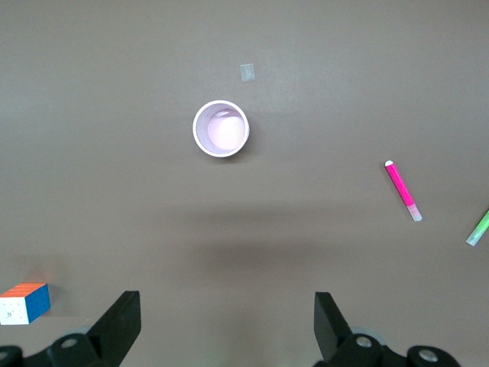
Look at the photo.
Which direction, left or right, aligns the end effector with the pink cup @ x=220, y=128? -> Left.
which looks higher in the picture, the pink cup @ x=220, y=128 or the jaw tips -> The pink cup @ x=220, y=128.
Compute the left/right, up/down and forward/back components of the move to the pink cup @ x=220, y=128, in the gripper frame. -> Left: 4.1 cm / up: 13.7 cm / forward: 41.5 cm.
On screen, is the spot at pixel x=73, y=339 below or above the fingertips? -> Below.
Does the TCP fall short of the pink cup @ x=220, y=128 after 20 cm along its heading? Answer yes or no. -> Yes.
